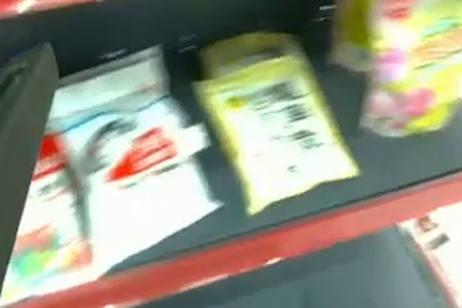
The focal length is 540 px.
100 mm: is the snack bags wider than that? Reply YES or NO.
YES
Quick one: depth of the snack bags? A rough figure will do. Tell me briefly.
The depth is 644 mm.
